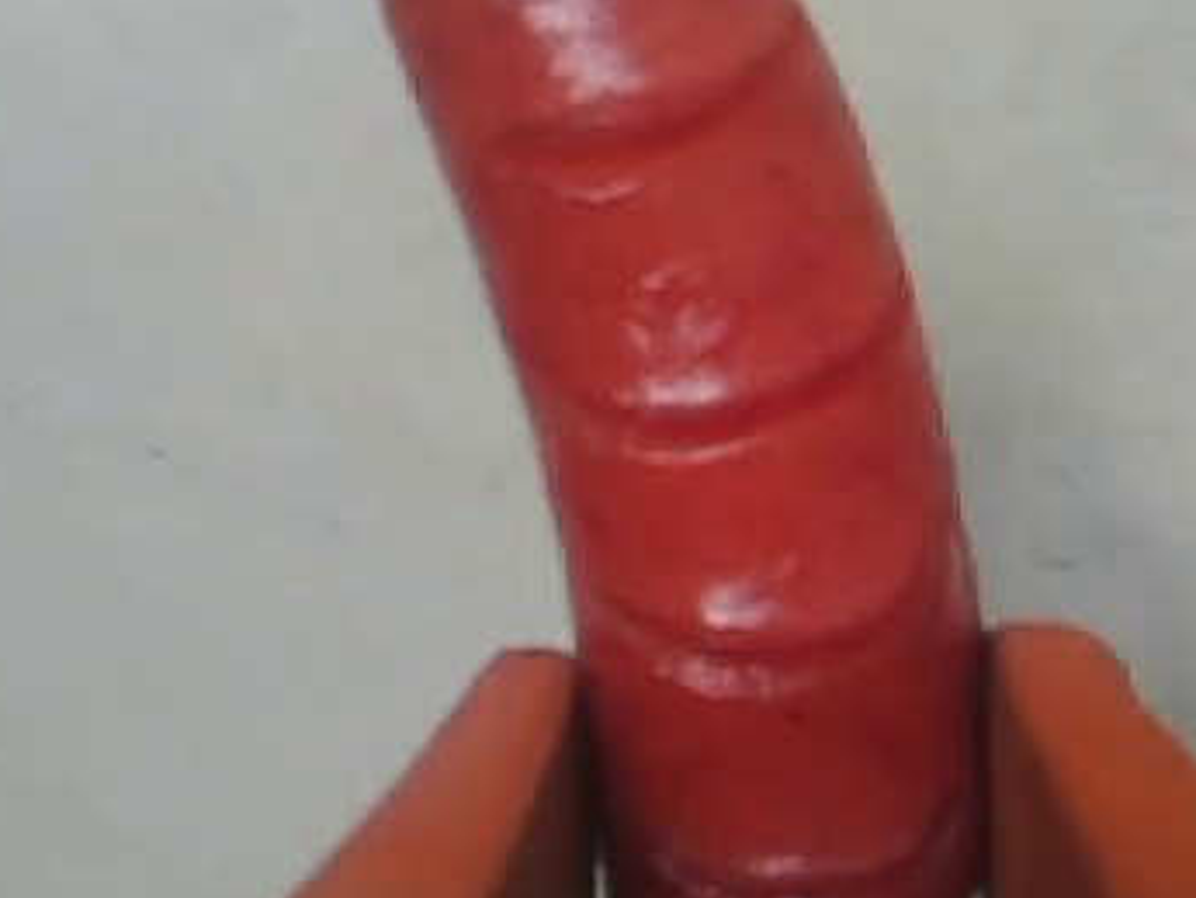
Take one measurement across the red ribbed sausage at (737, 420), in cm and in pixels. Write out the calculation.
Physical size ≈ 2.4 cm
Edges: (548, 467), (932, 373)
Size in the image = √((932 − 548)² + (467 − 373)²) = 395 px
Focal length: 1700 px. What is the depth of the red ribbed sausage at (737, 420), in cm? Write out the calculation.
Distance from the camera = focal length × physical size / size in the image = 1700 × 2.4 / 395 = 10.3 cm
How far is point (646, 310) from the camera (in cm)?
9.9
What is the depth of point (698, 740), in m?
0.101
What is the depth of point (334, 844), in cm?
20.8
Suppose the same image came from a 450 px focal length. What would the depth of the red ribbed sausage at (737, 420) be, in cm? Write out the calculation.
Distance from the camera = focal length × physical size / size in the image = 450 × 2.4 / 395 = 2.7 cm
